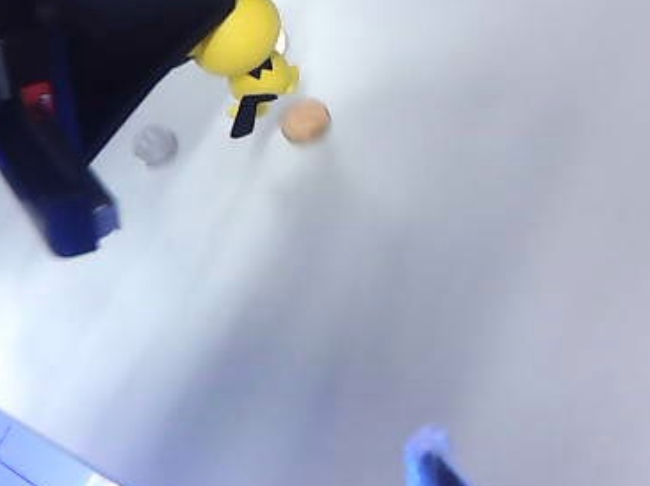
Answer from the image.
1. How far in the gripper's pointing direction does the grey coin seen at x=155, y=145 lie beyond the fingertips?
It's 22.9 cm.
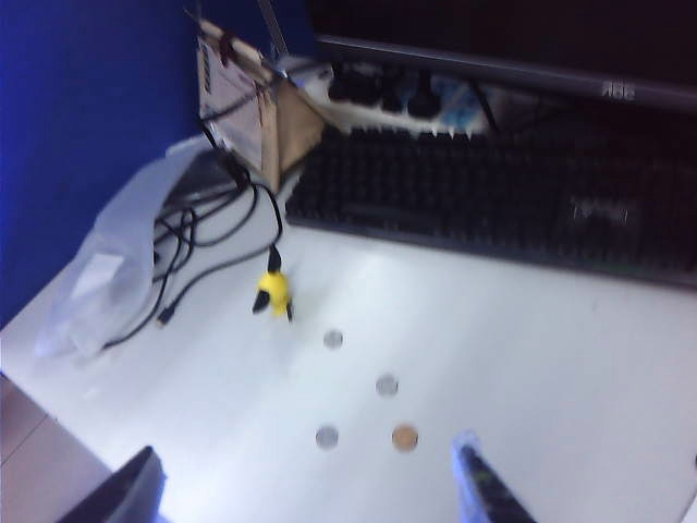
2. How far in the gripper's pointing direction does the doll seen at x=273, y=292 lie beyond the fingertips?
It's 31.4 cm.
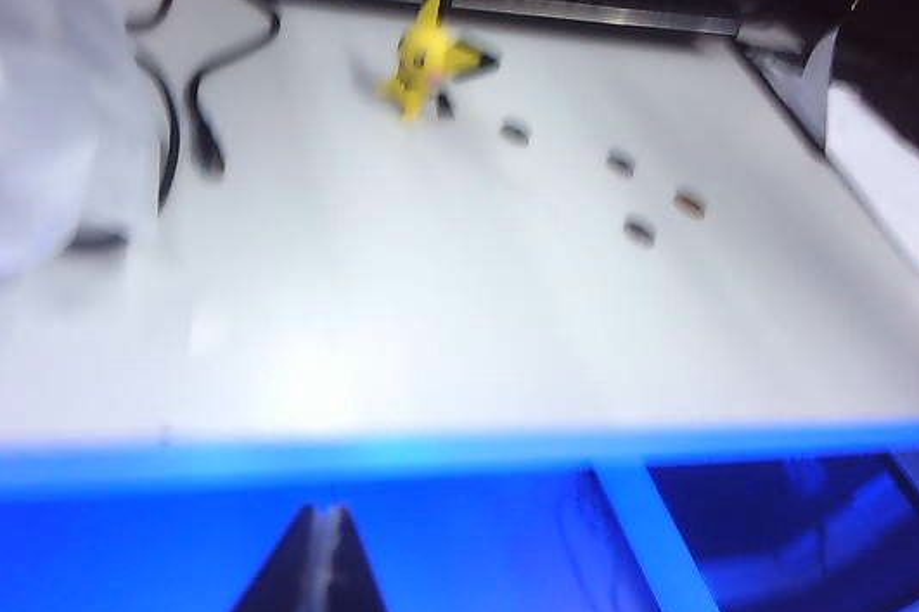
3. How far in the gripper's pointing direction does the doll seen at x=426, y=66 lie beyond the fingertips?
It's 33.3 cm.
